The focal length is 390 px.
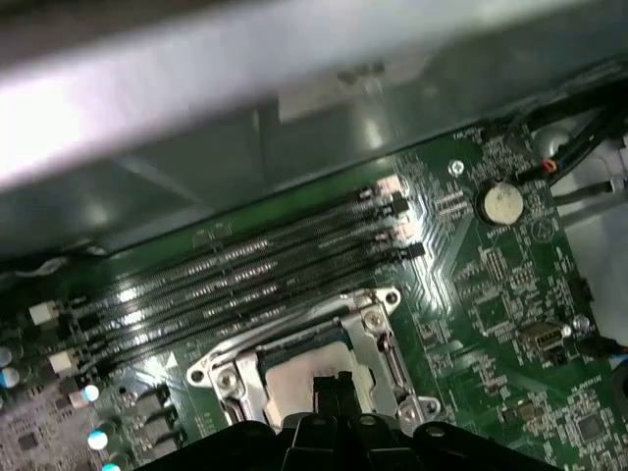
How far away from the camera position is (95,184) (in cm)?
7.9

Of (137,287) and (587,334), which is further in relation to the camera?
(587,334)

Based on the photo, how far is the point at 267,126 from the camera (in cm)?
7.6

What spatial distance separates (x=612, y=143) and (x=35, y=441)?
323 mm

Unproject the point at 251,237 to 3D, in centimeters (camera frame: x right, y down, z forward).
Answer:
(-2.7, -0.1, 17.3)

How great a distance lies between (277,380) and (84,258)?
0.319ft

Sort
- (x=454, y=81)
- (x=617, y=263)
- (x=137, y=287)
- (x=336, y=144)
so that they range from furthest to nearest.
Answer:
(x=617, y=263), (x=137, y=287), (x=336, y=144), (x=454, y=81)

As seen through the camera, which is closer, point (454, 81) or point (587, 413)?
point (454, 81)

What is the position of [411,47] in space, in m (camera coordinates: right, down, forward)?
(0.017, -0.032, 0.064)

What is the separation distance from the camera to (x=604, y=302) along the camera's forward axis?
211mm

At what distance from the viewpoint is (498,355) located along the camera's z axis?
0.189m

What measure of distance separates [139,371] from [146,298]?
0.032m

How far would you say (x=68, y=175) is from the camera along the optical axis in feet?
0.223

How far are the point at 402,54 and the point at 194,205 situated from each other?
0.320ft

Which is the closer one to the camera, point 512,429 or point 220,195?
point 220,195

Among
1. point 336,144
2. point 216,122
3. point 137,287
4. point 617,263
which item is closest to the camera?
point 216,122

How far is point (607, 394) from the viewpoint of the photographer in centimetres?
19.5

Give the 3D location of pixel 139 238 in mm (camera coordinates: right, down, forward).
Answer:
(-74, 0, 168)

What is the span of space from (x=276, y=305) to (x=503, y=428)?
12.7 cm

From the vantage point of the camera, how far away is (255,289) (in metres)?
0.174

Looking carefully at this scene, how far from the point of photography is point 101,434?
0.159 metres

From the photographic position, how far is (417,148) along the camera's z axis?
18.5 centimetres

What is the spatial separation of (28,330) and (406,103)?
175 millimetres
